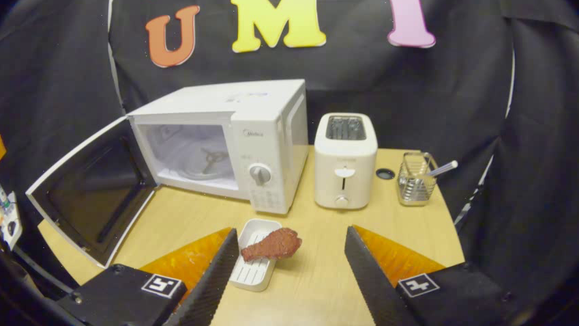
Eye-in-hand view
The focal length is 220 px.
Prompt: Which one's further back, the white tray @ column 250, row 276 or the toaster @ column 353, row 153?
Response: Looks like the toaster.

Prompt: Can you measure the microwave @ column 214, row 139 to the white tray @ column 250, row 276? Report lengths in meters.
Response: roughly 0.504 meters

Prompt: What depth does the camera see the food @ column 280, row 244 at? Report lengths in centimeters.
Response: It's roughly 28.5 centimeters from the lens.

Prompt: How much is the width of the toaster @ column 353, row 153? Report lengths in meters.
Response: I'd put it at 0.115 meters.

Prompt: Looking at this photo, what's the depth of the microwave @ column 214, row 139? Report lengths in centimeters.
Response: About 69.1 centimeters from the camera.

